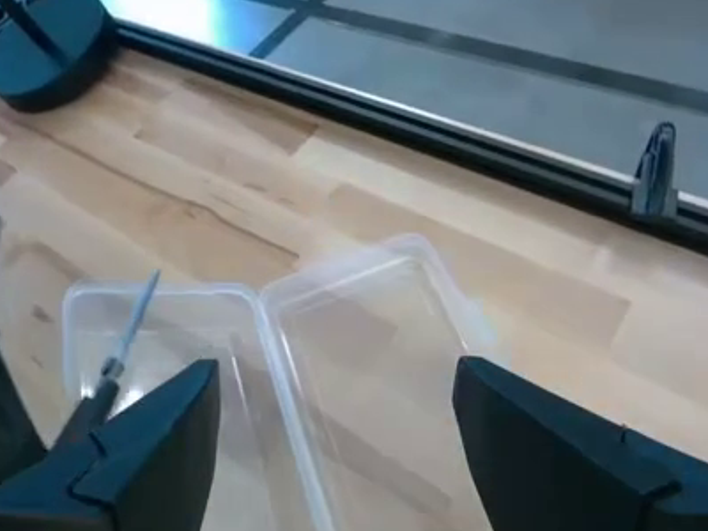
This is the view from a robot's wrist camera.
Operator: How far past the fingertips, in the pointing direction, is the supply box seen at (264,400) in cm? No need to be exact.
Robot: About 24 centimetres.
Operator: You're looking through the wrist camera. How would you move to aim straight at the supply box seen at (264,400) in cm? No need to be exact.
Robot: 3 centimetres left, 14 centimetres down.
